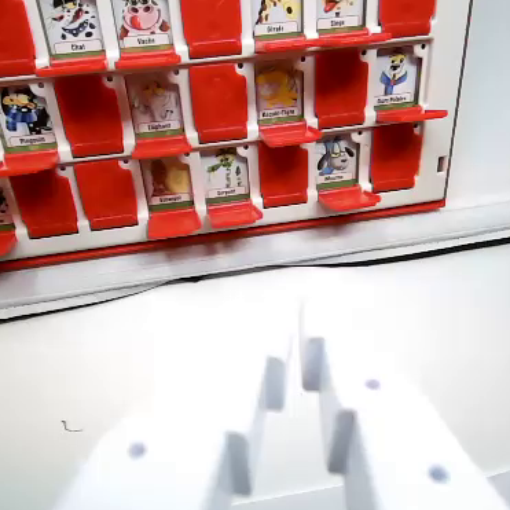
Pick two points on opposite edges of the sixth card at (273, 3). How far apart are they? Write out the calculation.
Real size ≈ 2.4 cm
Edge pixels: (252, 4), (302, 2)
Size in pixels = √((302 - 252)² + (4 - 2)²) = 50 px
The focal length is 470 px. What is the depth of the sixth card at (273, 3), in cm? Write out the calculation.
Depth = focal length × real size / size in pixels = 470 × 2.4 / 50 = 22.6 cm
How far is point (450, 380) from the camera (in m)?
0.277
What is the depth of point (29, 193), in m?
0.244
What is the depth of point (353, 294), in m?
0.289
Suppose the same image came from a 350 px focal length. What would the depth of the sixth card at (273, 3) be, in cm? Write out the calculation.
Depth = focal length × real size / size in pixels = 350 × 2.4 / 50 = 16.8 cm
